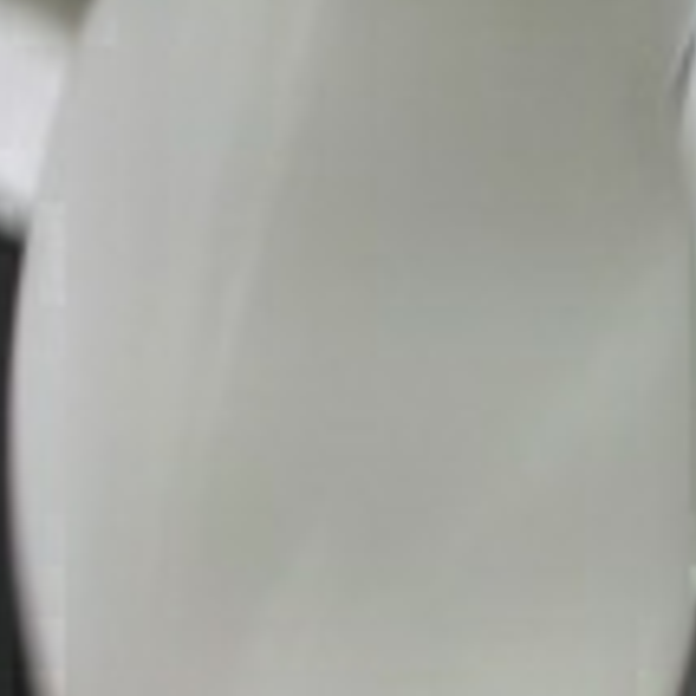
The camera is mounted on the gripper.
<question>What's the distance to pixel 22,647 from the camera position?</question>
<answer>25.8 cm.</answer>
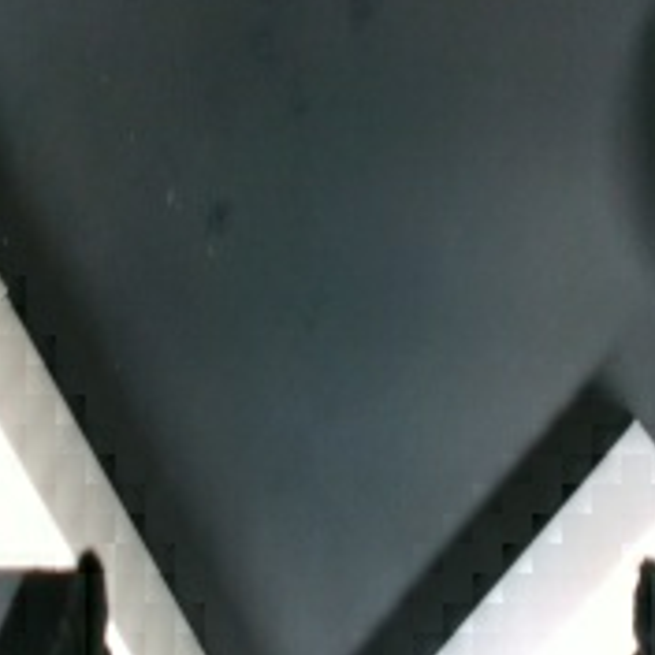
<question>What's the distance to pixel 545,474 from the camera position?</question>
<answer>21.0 cm.</answer>
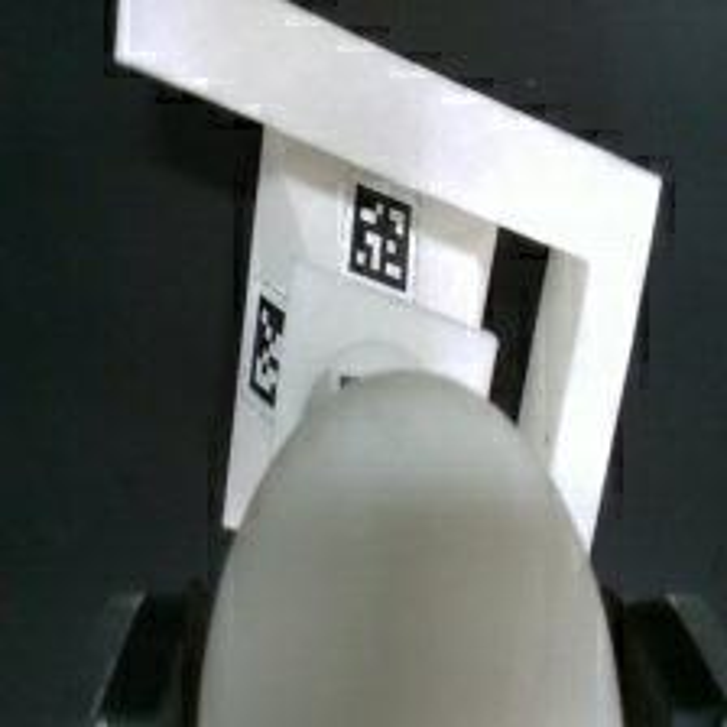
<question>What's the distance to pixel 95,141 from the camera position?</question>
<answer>18.0 cm.</answer>
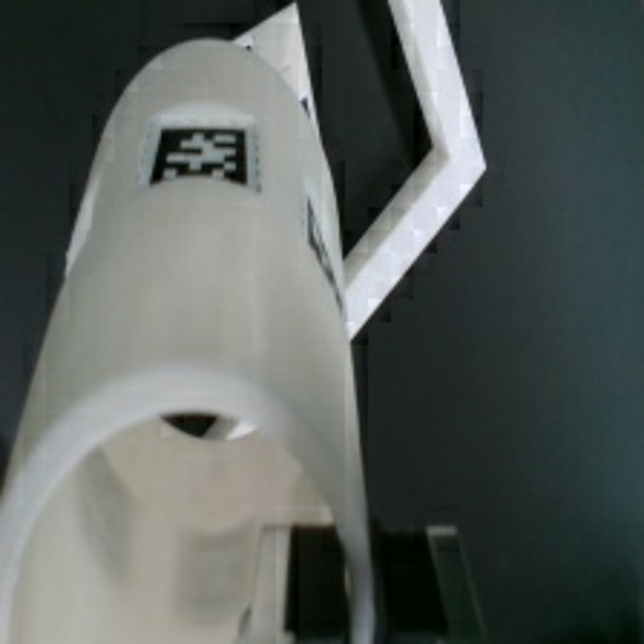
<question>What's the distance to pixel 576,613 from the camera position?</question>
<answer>46.4 cm.</answer>
